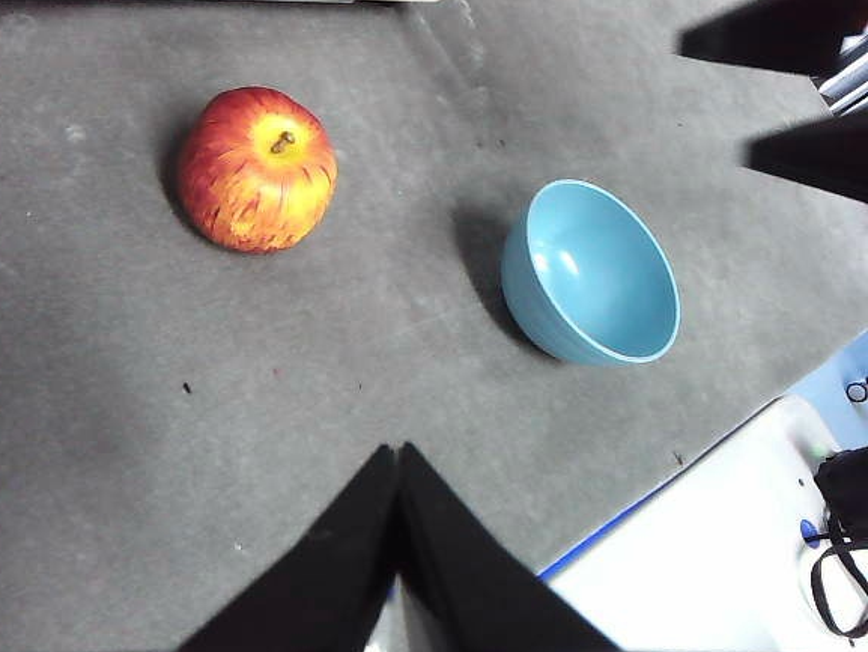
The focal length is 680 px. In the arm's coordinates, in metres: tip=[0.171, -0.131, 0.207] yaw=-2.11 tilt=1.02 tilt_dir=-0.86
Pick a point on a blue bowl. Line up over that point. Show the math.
Blue bowl: pixel (593, 274)
Going straight down, the gripper lands at: (171, 622)
Offset right in the image ≈ 0.243 m
Offset up in the image ≈ 0.231 m
Image right, in the arm's axes = (cos(yaw), sin(yaw)) = (cos(-2.11), sin(-2.11)) = (-0.513, -0.858)
Image up, in the arm's axes = (-sin(yaw), cos(yaw)) = (0.858, -0.513)
Move = offset right × image right + offset up × image up = 0.243 × (-0.513, -0.858) + 0.231 × (0.858, -0.513) = (0.074, -0.327) m
New position = tip + move = (0.171, -0.131) + (0.074, -0.327) = (0.245, -0.458) m
Distance to move = √(0.074² + (-0.327)²) = 0.335 m
Lined up to begin with (within 0.02 m)? 0.335 ≥ 0.02, so no
